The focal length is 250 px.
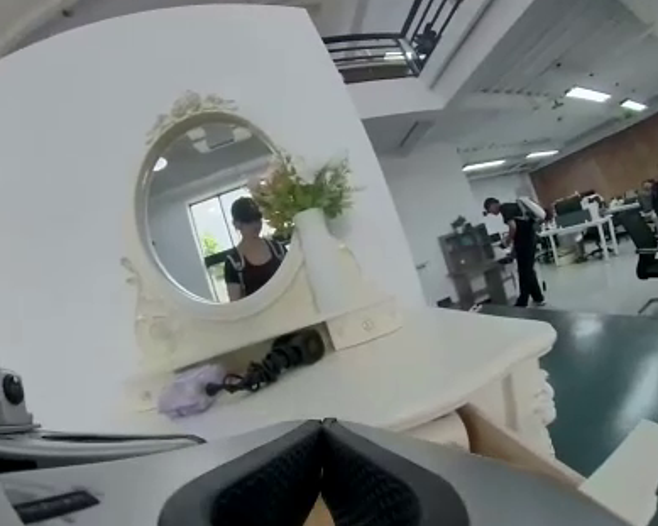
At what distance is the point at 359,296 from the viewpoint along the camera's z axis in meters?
0.573

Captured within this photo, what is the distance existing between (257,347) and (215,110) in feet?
2.241

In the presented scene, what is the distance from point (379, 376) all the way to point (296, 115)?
2.435 ft

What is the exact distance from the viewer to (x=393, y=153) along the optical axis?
376.3cm

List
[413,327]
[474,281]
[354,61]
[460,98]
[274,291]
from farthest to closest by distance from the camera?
1. [474,281]
2. [354,61]
3. [460,98]
4. [274,291]
5. [413,327]

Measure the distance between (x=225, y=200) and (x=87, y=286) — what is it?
510 mm

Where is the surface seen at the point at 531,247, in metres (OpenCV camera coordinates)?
(2.551, -0.245, 2.759)

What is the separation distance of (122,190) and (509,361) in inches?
38.60

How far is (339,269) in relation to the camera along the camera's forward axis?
57.7cm

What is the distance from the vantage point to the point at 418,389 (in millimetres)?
281

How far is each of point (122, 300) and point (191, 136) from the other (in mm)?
530

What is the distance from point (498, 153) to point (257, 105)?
508.3 centimetres

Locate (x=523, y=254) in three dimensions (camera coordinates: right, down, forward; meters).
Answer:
(2.438, -0.156, 2.788)

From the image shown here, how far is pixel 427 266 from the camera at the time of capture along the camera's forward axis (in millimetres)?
3547

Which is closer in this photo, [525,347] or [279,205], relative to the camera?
[525,347]

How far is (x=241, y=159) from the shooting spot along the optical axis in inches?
27.88

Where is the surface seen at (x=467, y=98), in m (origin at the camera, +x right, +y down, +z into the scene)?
(1.675, -2.027, 2.670)

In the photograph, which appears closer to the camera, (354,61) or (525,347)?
(525,347)

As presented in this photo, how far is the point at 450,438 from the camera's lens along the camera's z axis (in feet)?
0.858

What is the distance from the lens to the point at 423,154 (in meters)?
3.832

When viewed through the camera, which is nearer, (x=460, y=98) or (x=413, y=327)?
(x=413, y=327)

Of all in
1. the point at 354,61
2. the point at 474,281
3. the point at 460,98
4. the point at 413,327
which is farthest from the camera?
the point at 474,281

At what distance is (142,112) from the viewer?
0.662 meters
